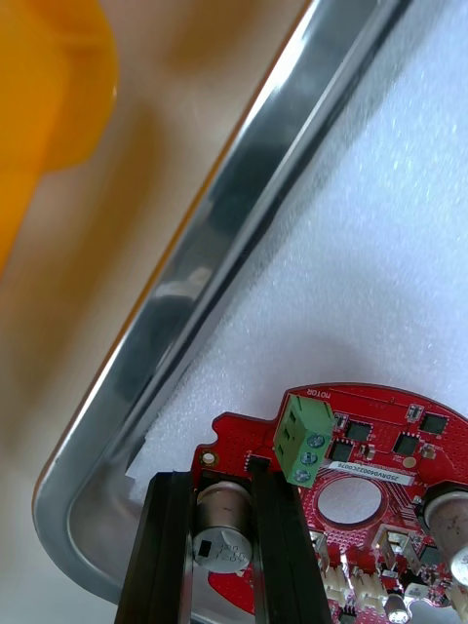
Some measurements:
As the crow flies, the spot at pixel column 141, row 417 to the circuit board at column 376, row 458 is 7.3 cm.
Out of the circuit board at column 376, row 458 and the spot at pixel column 60, row 394, closest to the camera is the circuit board at column 376, row 458.
The direct distance between the spot at pixel column 60, row 394 and the spot at pixel column 300, row 56 works out to 12.7 cm.
In camera coordinates, the spot at pixel column 199, row 121 has a depth of 10.6 cm.
Looking at the spot at pixel column 29, row 344 and the spot at pixel column 300, row 56, what sits nearer the lens is the spot at pixel column 300, row 56.
